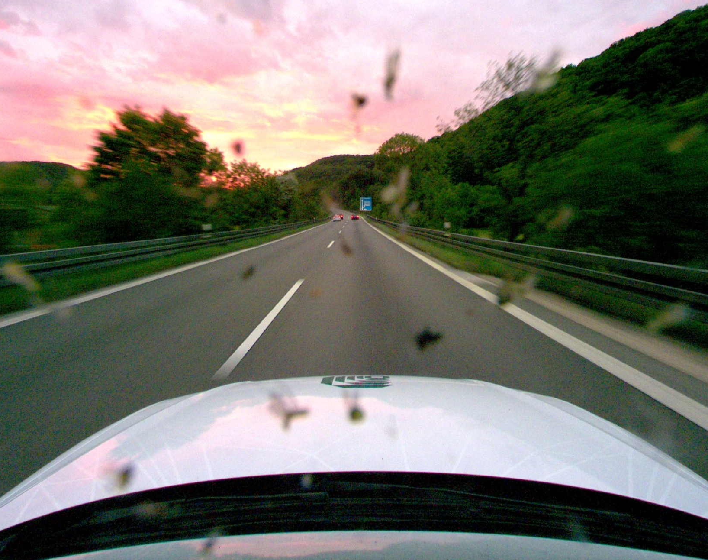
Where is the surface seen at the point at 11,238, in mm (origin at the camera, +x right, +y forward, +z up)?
(-9241, 11178, 1098)

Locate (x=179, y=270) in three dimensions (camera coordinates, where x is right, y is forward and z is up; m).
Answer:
(-5.25, 12.66, 0.29)

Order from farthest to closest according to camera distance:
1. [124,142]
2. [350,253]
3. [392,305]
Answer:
[124,142] > [350,253] > [392,305]

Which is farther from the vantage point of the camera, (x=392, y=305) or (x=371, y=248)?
(x=371, y=248)

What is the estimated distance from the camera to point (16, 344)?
17.6 ft

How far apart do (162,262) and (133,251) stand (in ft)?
3.04

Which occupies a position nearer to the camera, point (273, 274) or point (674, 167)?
point (273, 274)

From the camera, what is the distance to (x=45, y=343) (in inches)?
214

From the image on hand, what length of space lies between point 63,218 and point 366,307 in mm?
15745

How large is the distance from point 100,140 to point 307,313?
26.3 meters

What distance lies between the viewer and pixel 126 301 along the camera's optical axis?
8.08 meters

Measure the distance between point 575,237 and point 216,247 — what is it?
18285mm

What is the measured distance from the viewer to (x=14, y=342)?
5464 mm

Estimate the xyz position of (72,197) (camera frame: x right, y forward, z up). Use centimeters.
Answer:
(-1207, 1752, 349)

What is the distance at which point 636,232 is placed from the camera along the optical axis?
17763 millimetres

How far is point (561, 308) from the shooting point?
282 inches

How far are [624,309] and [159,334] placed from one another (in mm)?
7139

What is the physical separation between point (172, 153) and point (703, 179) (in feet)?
96.6

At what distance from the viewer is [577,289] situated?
8324 millimetres

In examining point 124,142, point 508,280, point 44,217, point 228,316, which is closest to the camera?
point 228,316

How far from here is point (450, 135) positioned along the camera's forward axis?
39.8 metres

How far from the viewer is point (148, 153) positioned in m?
26.1
